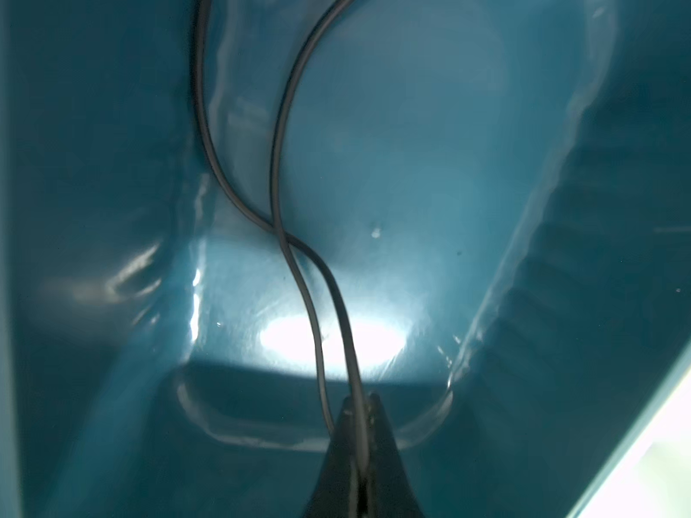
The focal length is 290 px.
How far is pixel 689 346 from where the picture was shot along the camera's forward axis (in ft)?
0.255

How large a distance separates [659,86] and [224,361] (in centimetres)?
18.6

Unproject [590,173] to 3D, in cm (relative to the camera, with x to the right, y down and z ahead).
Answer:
(9.3, -3.0, 10.5)

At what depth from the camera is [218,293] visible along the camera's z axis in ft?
0.391

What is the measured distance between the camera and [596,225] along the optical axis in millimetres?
101

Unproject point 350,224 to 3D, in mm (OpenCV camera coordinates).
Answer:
(2, -13, 118)

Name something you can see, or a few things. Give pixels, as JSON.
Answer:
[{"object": "blue bin", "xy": [82, 179]}, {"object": "thin black cable", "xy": [280, 229]}]

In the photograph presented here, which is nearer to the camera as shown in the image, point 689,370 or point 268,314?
point 689,370

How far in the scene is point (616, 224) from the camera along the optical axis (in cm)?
9.6

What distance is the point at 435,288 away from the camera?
0.439ft

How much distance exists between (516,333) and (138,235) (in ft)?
0.478

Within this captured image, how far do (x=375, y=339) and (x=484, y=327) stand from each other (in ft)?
0.178

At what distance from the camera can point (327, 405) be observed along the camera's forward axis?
0.478 feet

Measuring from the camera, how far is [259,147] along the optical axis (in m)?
0.102

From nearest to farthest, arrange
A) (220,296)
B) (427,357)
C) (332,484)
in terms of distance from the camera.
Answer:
(332,484) → (220,296) → (427,357)

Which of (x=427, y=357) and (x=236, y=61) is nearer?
(x=236, y=61)

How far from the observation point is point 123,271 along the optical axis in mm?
84

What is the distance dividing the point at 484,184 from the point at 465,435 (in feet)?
0.365
